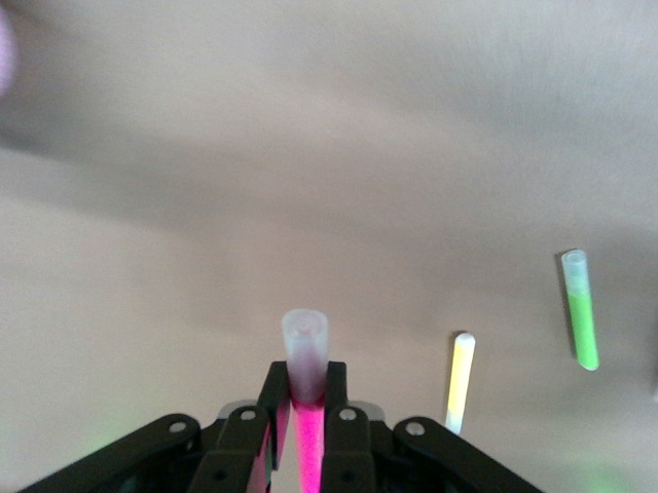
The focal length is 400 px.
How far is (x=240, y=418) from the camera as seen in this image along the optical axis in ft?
0.38

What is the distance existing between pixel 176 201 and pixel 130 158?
36 millimetres

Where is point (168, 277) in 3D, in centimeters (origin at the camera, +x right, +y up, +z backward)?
(-11.8, -1.9, -28.5)

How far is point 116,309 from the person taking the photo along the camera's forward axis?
0.30 m

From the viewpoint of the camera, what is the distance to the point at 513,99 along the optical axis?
0.724 feet

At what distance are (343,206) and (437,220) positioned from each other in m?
0.06

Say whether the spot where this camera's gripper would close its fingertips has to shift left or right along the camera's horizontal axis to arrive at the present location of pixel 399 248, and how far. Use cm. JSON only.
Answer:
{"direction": "right", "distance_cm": 5.7}

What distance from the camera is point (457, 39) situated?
0.20m

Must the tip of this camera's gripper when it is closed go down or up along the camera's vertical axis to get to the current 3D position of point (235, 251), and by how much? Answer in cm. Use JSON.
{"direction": "up", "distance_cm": 6.2}

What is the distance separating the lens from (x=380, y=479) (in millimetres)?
109

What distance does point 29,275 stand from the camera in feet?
0.92

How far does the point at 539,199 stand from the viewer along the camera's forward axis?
258mm

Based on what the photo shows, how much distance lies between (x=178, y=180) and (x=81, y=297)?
0.13 metres

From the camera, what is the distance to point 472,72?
21.2 cm

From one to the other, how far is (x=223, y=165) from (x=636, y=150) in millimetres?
251

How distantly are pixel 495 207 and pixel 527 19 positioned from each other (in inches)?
4.28

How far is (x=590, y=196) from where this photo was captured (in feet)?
0.85

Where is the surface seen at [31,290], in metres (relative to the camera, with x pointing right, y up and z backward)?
(-0.219, -0.029, -0.288)

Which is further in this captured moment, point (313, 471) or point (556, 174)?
point (556, 174)

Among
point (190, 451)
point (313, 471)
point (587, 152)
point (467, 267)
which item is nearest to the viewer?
point (190, 451)

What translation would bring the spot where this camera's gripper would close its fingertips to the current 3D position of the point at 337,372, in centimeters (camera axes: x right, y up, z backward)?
(1.3, 1.6, 1.4)

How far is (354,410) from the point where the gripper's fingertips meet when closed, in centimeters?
4.9

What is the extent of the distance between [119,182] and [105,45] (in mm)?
77

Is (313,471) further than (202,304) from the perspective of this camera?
No

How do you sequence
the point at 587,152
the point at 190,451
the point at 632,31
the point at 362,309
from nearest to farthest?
the point at 190,451, the point at 632,31, the point at 587,152, the point at 362,309

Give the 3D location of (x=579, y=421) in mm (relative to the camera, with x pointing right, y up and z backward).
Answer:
(257, -178, -411)
